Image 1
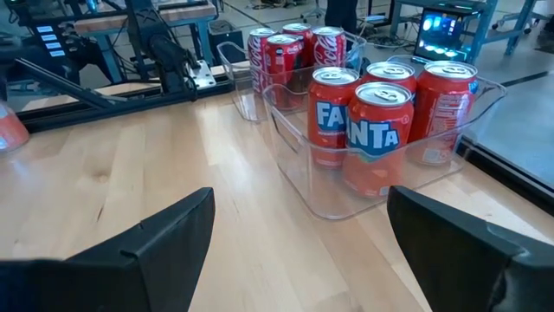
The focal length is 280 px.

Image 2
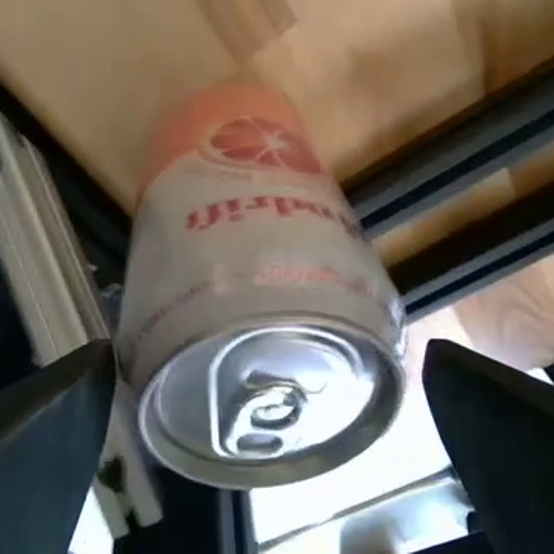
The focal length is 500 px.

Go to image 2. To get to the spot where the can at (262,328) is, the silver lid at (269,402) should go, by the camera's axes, 0.2 centimetres to the left, 1.8 centimetres up and 1.4 centimetres back.
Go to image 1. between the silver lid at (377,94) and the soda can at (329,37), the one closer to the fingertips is the silver lid.
